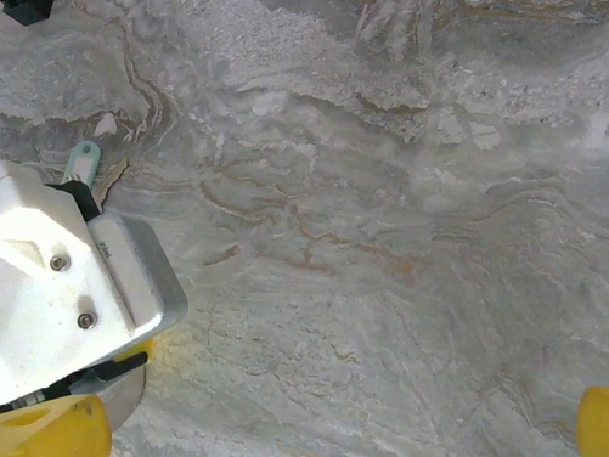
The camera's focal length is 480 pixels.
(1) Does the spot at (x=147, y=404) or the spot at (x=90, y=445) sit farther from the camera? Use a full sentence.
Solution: Depth comparison of the spot at (x=147, y=404) and the spot at (x=90, y=445): the farther is the spot at (x=147, y=404).
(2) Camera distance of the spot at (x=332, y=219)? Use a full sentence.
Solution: Judging by eye, the spot at (x=332, y=219) is 237 millimeters from the camera.
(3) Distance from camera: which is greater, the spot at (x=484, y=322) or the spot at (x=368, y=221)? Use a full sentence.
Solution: Given the spot at (x=484, y=322) and the spot at (x=368, y=221), the farther one from the lens is the spot at (x=368, y=221).
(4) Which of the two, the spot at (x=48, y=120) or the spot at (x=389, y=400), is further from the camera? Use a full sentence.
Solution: In terms of distance to the camera, between the spot at (x=48, y=120) and the spot at (x=389, y=400) the larger belongs to the spot at (x=48, y=120).
